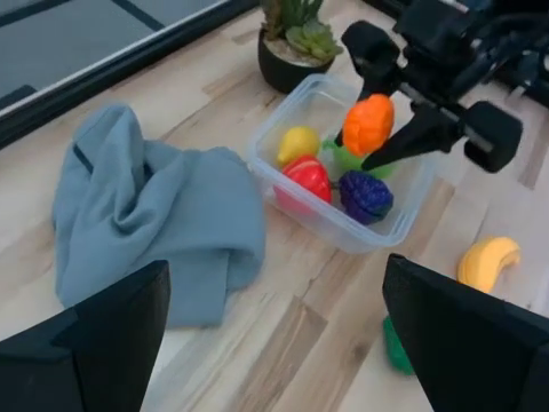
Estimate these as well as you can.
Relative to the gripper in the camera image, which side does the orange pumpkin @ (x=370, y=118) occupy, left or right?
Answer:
right
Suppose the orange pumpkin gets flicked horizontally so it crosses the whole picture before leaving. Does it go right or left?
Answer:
left
